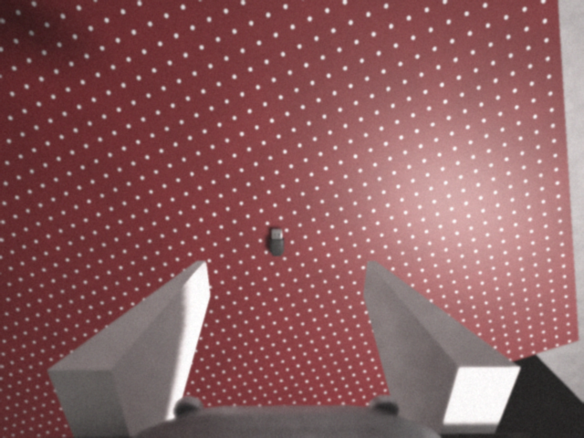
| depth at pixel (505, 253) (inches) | 15.7 |
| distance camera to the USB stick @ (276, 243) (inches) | 14.6 |
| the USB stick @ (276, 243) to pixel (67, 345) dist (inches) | 13.5 |
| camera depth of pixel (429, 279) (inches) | 16.2 |
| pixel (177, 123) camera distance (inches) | 12.8 |
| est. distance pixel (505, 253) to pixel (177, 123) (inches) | 17.1 |
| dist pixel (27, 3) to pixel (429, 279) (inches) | 20.9 |
